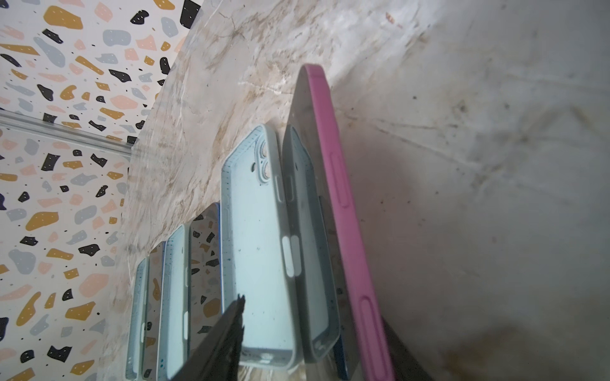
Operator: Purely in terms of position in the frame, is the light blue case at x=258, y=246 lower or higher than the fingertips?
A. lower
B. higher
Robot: B
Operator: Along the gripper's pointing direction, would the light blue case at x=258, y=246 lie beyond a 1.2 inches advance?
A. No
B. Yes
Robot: B
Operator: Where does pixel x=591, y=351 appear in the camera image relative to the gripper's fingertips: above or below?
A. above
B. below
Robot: B
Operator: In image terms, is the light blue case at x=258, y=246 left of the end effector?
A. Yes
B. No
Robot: A
